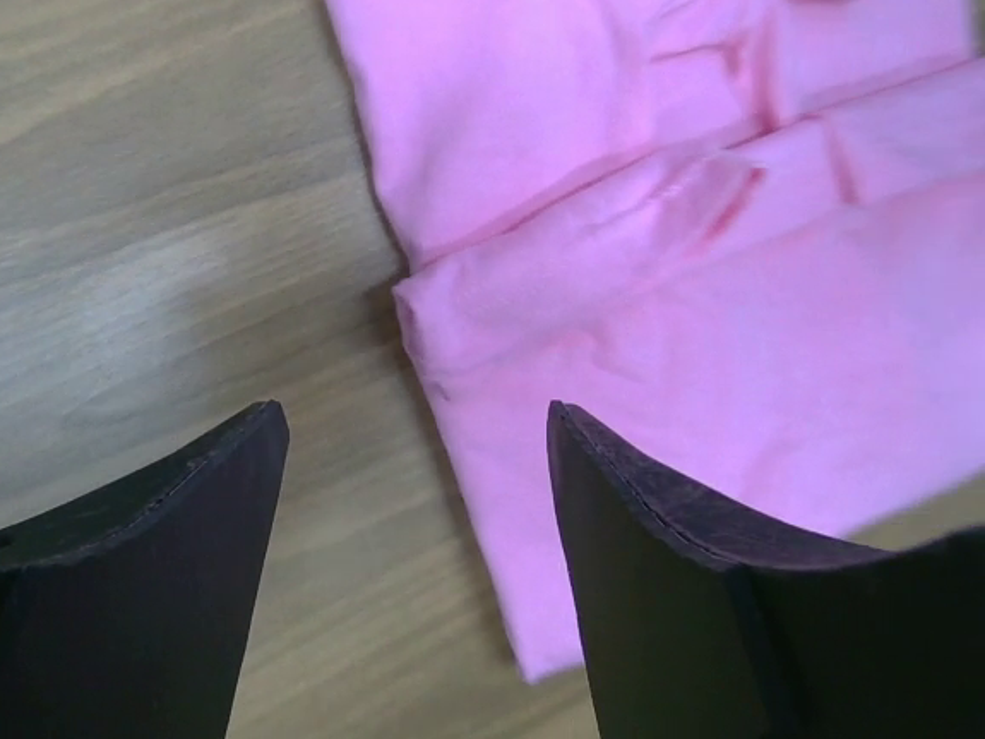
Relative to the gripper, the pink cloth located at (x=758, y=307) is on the right.
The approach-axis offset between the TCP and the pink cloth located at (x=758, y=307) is 81 millimeters.
